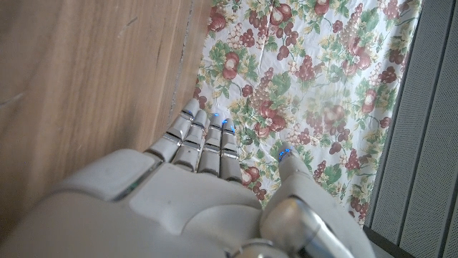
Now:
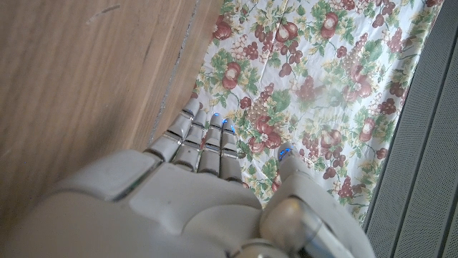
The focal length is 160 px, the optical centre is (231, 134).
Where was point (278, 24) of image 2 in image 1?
[271, 7]
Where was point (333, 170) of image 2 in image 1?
[338, 144]
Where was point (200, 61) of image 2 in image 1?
[199, 56]
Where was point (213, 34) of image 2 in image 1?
[208, 26]
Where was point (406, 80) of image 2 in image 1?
[405, 46]
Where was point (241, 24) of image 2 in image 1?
[234, 12]
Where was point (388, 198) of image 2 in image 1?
[396, 166]
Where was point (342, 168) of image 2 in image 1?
[347, 141]
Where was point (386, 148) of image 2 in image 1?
[389, 117]
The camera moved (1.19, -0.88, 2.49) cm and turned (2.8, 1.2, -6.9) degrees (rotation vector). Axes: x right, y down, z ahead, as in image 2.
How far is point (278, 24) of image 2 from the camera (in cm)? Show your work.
In image 1: (271, 7)
Lens distortion: small, but non-square pixels can throw off triangulation
Depth ~ 59.8 cm
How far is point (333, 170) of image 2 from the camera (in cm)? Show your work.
In image 1: (338, 144)
Lens distortion: small
Corrected for the turn = (338, 144) rotated by (-2.8, -1.2, 6.9) degrees = (331, 164)
Shift in y = 164 - 170 = -6 px, too small to triangulate
Depth ~ 65.1 cm
